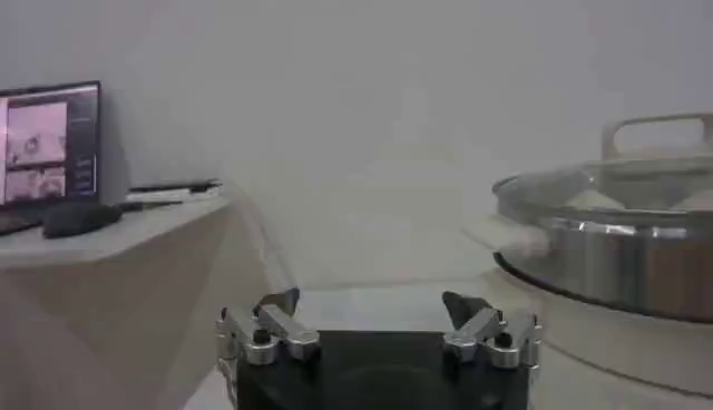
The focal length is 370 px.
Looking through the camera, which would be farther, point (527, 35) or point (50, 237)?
point (527, 35)

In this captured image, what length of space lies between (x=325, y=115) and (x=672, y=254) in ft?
1.830

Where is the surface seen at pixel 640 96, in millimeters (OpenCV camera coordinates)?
(470, -179, 599)

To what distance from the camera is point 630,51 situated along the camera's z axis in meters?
0.587

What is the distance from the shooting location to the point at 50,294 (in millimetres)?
816

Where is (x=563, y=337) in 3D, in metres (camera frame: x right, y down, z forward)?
(0.177, 0.111, 0.308)

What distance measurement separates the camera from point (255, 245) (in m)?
0.759

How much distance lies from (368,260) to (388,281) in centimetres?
5.8

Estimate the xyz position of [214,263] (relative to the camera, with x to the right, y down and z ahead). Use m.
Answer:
(-0.296, 0.123, 0.778)

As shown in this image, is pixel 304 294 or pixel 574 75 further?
pixel 304 294

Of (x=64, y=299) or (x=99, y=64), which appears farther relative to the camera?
(x=64, y=299)

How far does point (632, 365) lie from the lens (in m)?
0.270

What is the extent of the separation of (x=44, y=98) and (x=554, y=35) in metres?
0.953

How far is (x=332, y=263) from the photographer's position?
2.450 feet

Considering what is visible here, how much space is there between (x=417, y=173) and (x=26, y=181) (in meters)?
0.754

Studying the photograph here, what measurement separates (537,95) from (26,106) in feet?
3.181

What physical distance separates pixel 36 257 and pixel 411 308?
1.678ft

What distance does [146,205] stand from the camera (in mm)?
634

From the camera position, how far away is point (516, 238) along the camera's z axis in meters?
0.304

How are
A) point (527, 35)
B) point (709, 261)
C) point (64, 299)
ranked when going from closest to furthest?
point (709, 261)
point (527, 35)
point (64, 299)

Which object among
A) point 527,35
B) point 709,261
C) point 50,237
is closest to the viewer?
point 709,261

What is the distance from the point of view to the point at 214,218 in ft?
2.480

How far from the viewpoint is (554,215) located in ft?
0.950
